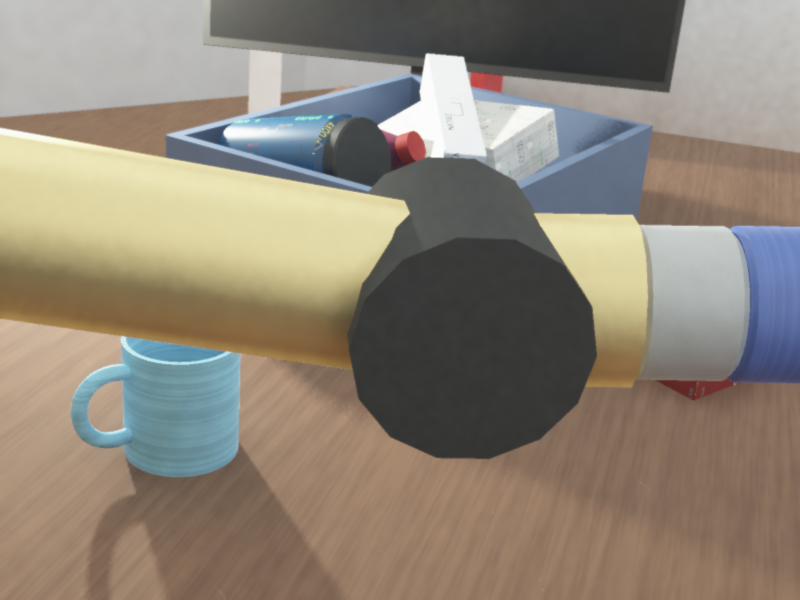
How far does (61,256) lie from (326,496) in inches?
13.33

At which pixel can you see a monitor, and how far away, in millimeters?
[469, 32], 1351 millimeters

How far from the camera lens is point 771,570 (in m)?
0.65

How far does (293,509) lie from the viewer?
0.67 m

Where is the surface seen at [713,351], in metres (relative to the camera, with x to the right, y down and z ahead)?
(0.121, 0.020, 0.427)

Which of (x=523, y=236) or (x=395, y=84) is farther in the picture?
(x=395, y=84)

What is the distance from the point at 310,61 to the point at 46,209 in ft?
14.82

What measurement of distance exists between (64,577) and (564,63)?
95.2 cm

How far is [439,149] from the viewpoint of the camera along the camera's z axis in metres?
1.04

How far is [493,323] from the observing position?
0.40m

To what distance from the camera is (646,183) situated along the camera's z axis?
1372 mm

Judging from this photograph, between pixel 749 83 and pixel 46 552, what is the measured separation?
3836 millimetres

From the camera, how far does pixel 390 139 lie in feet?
3.33

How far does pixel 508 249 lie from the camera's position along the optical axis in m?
0.39

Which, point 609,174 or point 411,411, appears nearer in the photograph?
point 411,411

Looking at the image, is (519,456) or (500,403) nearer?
(500,403)

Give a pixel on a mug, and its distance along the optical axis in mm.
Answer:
(168, 407), 675 mm

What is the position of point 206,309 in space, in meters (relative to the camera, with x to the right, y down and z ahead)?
(-0.071, 0.003, 0.403)

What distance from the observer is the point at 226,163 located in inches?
37.07
